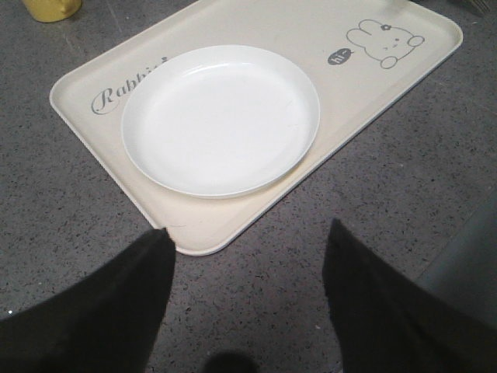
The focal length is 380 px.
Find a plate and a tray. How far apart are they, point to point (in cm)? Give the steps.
Plate: pixel (223, 118), depth ≈ 37.0 cm
Tray: pixel (335, 39), depth ≈ 42.7 cm
Gap in the image plane ≈ 15.5 cm
Depth gap = 42.7 - 37.0 = 5.7 cm
Distance = sqrt(gap in the image plane^2 + depth gap^2) = sqrt(15.5^2 + 5.7^2) = 16.5 cm
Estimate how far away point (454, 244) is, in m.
0.29
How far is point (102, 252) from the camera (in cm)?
30.5
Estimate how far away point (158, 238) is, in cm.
10.7
